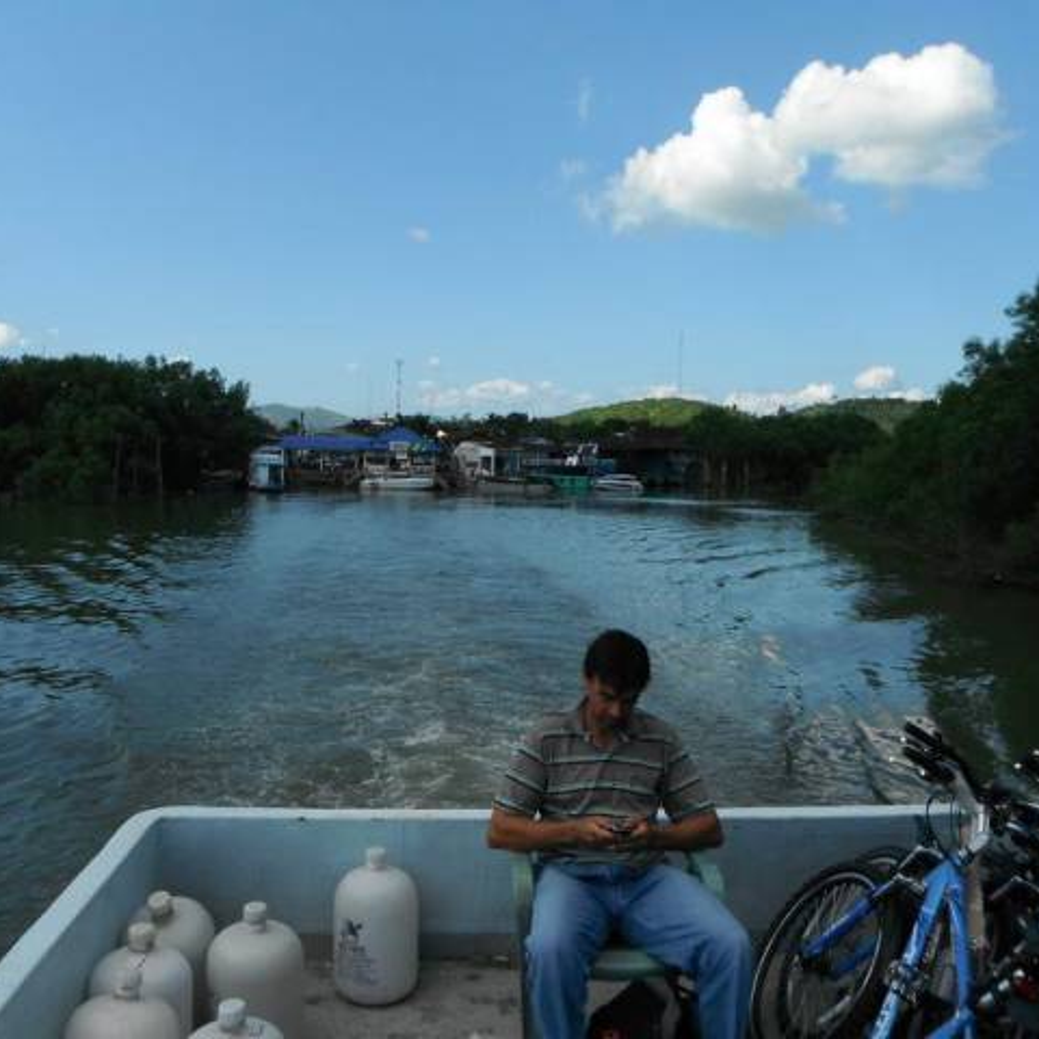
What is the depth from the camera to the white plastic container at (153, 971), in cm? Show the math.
Edge pixels: (89, 979), (194, 1024)
Actual size across the view: about 32.5 cm
Size in pixels = sqrt((194 - 89)^2 + (1024 - 979)^2) = 114 px
Focal length: about 1000 px
Depth = focal length * actual size / size in pixels = 1000 * 32.5 / 114 = 285.1 cm
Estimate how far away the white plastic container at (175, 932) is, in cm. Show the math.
Edge pixels: (137, 909), (204, 1005)
Actual size across the view: about 36.8 cm
Size in pixels = sqrt((204 - 137)^2 + (1005 - 909)^2) = 117 px
Depth = focal length * actual size / size in pixels = 1000 * 36.8 / 117 = 314.5 cm
